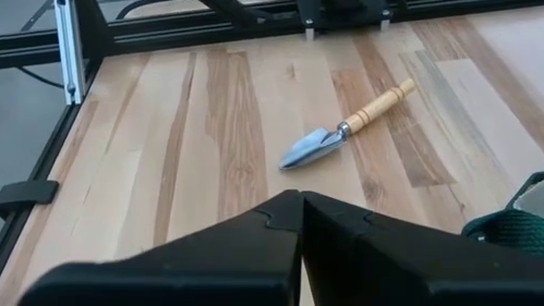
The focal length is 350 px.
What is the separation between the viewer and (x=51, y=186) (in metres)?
0.351

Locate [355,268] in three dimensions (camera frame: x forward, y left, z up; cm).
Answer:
(6.4, -1.5, -2.1)

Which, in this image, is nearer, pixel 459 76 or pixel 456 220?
pixel 456 220

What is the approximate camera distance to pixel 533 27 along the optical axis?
1.542 feet

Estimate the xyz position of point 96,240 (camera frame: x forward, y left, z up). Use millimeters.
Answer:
(313, 156, -77)

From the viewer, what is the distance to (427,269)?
0.150 feet

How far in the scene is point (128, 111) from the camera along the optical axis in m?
0.430

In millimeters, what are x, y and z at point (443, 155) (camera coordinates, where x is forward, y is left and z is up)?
(343, -165, -2)

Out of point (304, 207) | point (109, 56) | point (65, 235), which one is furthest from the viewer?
point (109, 56)

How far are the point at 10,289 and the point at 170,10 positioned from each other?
46.1 centimetres

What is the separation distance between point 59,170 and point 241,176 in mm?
199

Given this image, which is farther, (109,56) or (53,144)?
(109,56)

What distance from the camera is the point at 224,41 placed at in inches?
20.41

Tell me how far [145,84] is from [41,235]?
0.738 ft

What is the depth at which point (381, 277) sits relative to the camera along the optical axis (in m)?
0.055

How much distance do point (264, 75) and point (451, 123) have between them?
226mm

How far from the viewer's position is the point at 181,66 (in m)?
0.486

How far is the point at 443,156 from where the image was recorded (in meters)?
0.342

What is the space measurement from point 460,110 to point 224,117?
25.9 cm

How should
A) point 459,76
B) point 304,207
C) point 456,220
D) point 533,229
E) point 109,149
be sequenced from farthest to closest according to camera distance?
point 459,76
point 109,149
point 456,220
point 533,229
point 304,207

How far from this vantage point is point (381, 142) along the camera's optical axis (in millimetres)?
360

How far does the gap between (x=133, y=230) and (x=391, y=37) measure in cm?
40.5
